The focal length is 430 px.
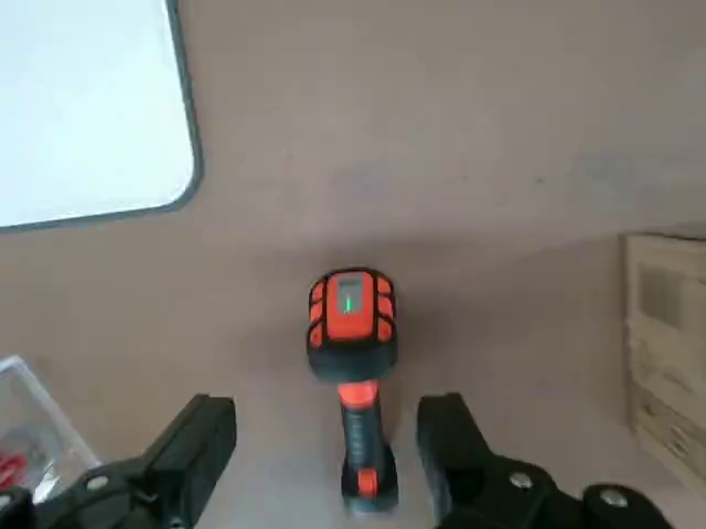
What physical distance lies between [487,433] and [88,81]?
0.480 metres

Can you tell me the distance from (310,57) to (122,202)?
0.684ft

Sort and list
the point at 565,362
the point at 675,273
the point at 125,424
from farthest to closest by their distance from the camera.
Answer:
the point at 125,424 > the point at 565,362 > the point at 675,273

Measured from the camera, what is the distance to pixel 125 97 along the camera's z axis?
1.196ft

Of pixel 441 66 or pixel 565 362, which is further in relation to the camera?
pixel 565 362

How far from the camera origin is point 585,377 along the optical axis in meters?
0.394

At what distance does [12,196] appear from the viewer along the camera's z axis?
38.2cm

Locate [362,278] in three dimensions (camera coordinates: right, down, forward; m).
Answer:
(0.005, 0.008, 0.352)

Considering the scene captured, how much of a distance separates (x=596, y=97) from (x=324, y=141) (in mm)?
230

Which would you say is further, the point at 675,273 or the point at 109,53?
the point at 109,53

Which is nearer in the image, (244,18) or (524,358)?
(244,18)

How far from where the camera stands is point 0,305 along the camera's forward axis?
15.85 inches

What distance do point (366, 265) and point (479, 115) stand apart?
0.160 metres

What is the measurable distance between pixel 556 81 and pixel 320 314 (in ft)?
0.901

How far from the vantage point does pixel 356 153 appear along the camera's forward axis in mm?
368

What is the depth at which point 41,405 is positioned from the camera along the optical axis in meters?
0.418

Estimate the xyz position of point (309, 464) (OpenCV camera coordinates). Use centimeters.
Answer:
(-4.6, 19.3, 41.9)

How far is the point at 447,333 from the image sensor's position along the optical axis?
392mm

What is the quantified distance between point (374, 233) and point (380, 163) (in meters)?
0.060

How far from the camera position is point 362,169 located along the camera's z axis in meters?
0.371

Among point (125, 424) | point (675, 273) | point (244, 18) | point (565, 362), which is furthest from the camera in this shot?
point (125, 424)

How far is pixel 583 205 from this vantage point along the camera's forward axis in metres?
0.368

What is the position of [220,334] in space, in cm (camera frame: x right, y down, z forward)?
(-12.8, 6.2, 40.0)
